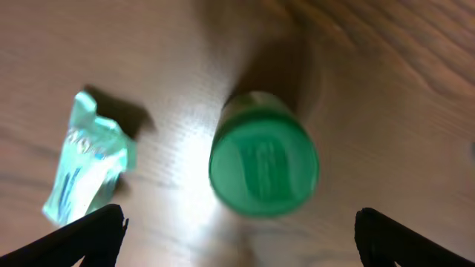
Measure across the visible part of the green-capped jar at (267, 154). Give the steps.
Real span ≈ 6.2 cm
Edge pixels: (210, 154), (317, 154)
Apparent span = 317 - 210 = 107 px
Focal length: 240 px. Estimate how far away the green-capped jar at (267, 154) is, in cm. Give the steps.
Depth = focal length · real span / apparent span = 240 · 6.2 / 107 = 13.9 cm
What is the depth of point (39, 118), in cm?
21.6
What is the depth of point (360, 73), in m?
0.205
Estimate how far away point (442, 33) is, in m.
0.195
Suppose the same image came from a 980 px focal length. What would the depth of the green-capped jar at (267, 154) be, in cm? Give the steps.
Depth = focal length · real span / apparent span = 980 · 6.2 / 107 = 56.8 cm
